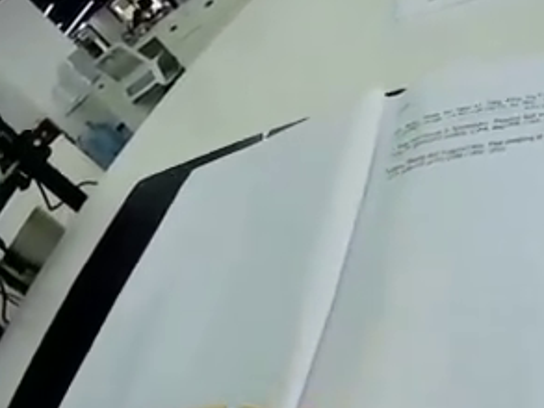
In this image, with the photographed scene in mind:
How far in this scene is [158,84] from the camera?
2.928 m

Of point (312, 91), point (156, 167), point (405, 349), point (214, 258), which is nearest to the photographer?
point (405, 349)

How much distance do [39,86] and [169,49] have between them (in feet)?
6.904

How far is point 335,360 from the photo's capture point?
119 millimetres

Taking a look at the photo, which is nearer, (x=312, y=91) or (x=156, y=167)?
(x=312, y=91)

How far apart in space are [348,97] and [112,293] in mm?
222

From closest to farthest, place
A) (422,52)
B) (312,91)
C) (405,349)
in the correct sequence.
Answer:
(405,349), (422,52), (312,91)

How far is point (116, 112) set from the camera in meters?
3.241

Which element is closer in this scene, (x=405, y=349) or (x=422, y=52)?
(x=405, y=349)

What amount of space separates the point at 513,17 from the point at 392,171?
16.5 cm

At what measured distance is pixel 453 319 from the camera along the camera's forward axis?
0.340 ft

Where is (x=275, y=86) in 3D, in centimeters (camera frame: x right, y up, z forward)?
(0.5, 11.0, 35.4)

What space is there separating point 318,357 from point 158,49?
3138 mm

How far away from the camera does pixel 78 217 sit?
48.9 cm

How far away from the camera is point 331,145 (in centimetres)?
21.1

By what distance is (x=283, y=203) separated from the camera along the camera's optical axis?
20.5cm

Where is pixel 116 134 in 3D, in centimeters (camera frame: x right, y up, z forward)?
(-150.0, 70.7, 357.7)

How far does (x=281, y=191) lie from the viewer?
0.703 ft

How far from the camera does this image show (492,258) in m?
0.108

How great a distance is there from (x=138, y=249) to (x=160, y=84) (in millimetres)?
2913

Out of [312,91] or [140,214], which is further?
[140,214]

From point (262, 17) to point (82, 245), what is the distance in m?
0.492

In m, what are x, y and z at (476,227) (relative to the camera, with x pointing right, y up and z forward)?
(0.069, -0.006, 0.120)
